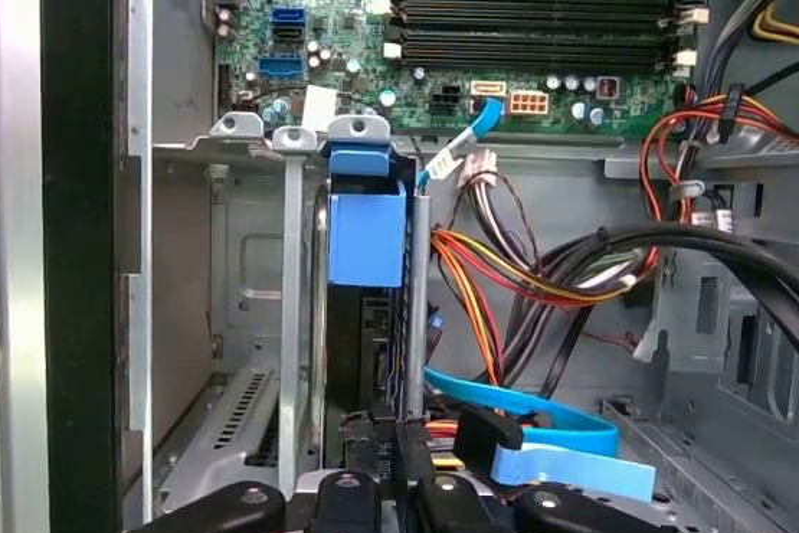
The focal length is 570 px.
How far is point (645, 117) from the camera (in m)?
0.287
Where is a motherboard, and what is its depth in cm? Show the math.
Position in the image: (422, 0)
Edge pixels: (218, 5), (704, 12)
Size in pixels = √((704 - 218)² + (12 - 5)²) = 486 px
Actual size ≈ 23.3 cm
Distance = focal length × actual size / size in pixels = 570 × 23.3 / 486 = 27.3 cm
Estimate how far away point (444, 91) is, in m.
0.283
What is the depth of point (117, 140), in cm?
14.7
